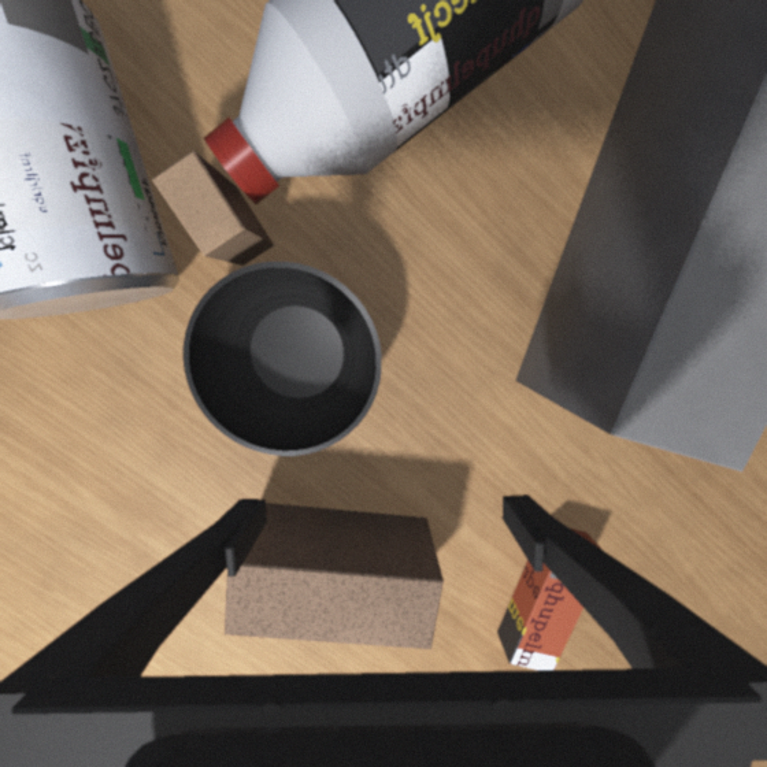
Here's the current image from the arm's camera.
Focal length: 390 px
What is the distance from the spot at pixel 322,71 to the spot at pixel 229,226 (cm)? 6 cm
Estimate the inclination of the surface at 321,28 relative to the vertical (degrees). 84°
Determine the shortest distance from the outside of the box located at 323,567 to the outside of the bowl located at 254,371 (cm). 5 cm
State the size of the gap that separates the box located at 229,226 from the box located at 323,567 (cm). 13 cm
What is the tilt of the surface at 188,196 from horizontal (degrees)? 0°
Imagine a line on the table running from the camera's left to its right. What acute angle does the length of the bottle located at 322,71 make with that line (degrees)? 36°
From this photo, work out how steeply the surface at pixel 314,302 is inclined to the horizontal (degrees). 43°
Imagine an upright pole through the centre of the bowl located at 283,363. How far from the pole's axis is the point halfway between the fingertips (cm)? 6 cm
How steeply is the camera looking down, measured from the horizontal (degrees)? 77°
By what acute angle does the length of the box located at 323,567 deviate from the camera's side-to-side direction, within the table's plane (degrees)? 7°
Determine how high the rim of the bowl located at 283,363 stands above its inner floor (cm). 3 cm
